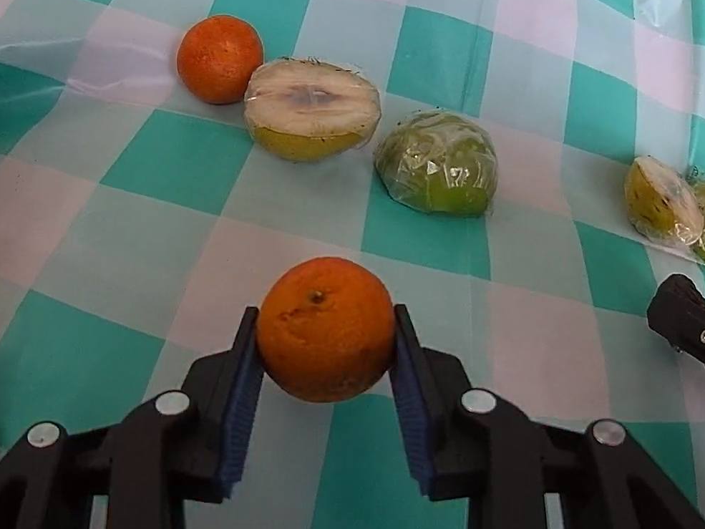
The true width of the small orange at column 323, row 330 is 1.3 inches.
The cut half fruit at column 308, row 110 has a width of 2.3 inches.
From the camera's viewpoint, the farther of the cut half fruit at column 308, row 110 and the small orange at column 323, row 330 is the cut half fruit.
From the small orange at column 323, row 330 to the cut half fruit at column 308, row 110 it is 4.4 inches.
